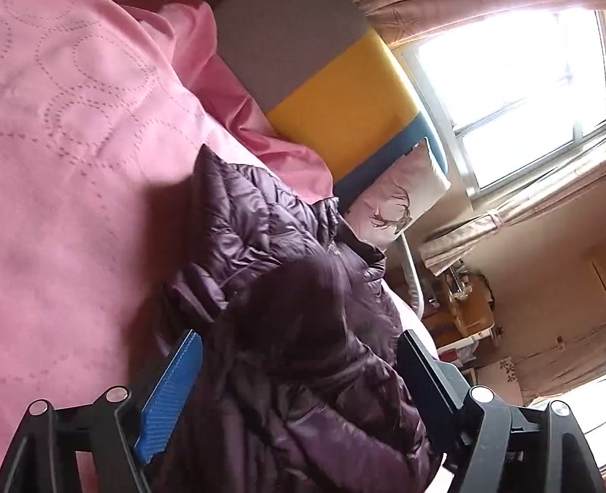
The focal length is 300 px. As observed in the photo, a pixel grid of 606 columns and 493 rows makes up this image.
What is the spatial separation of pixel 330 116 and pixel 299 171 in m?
0.23

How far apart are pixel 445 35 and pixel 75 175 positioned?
1503 mm

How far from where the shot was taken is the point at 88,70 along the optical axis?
19.9 centimetres

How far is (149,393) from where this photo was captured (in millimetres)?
68

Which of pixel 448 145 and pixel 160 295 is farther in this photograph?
pixel 448 145

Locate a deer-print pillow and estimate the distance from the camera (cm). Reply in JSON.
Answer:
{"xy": [403, 204], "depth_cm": 110.3}

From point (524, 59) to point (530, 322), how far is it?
96.72 inches

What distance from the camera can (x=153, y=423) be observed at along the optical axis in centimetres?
6.2

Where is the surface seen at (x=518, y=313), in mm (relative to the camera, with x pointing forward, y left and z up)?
(2465, -2213, -666)

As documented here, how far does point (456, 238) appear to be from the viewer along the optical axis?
5.534ft

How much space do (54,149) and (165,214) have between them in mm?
109

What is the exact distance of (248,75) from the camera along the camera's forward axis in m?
0.79

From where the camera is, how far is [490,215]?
1613 millimetres

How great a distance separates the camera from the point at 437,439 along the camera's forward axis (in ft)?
0.21

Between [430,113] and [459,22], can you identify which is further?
[430,113]

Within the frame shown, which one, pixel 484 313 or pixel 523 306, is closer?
pixel 484 313

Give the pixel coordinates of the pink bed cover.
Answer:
(32, 151)

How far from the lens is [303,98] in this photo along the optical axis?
87.4 centimetres

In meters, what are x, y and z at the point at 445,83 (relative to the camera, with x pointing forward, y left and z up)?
(1.208, -0.696, 0.802)
